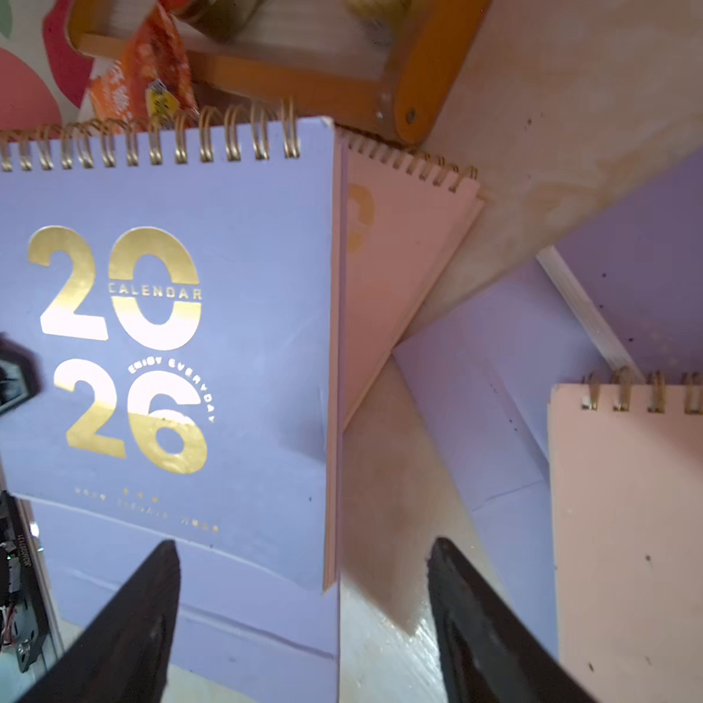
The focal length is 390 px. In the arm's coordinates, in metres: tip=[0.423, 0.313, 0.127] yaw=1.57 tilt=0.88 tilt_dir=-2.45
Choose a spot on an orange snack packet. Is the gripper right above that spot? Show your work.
Orange snack packet: pixel (142, 89)
Going straight down, the gripper lands at: (446, 494)
Error right in the image ≈ -0.185 m
Error up in the image ≈ 0.249 m
Image right, in the arm's axes = (cos(yaw), sin(yaw)) = (cos(1.57), sin(1.57)) = (0.001, 1.000)
Image up, in the arm's axes = (-sin(yaw), cos(yaw)) = (-1.000, 0.001)
Move = error right × image right + error up × image up = -0.185 × (0.001, 1.000) + 0.249 × (-1.000, 0.001) = (-0.249, -0.185) m
Target = tip + move = (0.423, 0.313) + (-0.249, -0.185) = (0.174, 0.128) m
Length of the move = √((-0.249)² + (-0.185)²) = 0.310 m
Lined up (within 0.02 m)? 0.310 ≥ 0.02, so no
